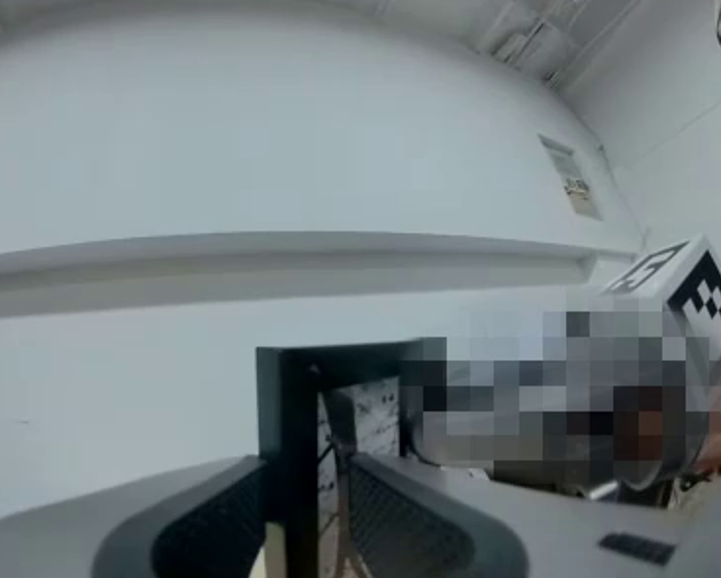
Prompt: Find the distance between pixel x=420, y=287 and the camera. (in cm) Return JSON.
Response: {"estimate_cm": 113.0}

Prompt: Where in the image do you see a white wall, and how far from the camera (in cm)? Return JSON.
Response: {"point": [163, 145], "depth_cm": 76.9}

